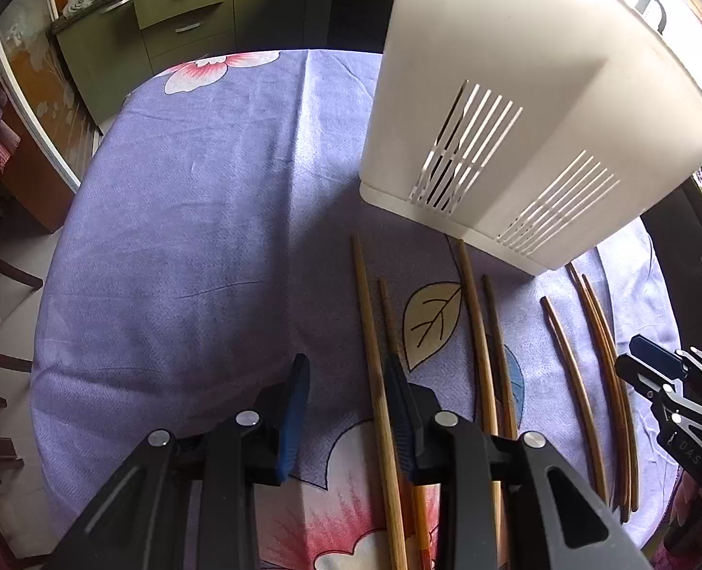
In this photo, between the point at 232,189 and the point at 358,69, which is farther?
the point at 358,69

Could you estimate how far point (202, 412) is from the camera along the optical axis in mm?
116

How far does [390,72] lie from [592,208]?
0.105 meters

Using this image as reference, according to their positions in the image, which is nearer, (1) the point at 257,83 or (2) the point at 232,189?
(2) the point at 232,189

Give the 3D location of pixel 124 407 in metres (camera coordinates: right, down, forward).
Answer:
(-0.115, 0.062, 0.109)

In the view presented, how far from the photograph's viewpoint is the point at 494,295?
0.159 metres

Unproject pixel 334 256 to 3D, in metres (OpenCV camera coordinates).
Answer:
(-0.008, -0.015, 0.153)

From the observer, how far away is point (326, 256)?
0.153 m

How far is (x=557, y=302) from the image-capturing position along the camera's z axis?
6.49 inches

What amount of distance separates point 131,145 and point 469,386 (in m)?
0.290

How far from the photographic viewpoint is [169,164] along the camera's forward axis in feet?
0.539

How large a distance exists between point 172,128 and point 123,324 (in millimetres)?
156

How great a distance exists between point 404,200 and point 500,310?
8.3 centimetres

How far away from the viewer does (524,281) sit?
16.6cm

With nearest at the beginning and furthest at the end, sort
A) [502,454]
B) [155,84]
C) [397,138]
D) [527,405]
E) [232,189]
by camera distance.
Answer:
[502,454], [397,138], [527,405], [232,189], [155,84]

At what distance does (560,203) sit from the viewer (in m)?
0.107

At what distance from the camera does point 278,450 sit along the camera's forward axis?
0.228ft

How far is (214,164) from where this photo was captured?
0.167m

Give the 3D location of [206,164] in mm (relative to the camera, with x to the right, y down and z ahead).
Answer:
(-94, -80, 167)

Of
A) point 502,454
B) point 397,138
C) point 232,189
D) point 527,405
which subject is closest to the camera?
point 502,454

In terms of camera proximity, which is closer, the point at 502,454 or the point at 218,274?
the point at 502,454

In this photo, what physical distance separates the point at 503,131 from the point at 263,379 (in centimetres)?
14.6

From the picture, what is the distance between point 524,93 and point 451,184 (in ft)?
0.200
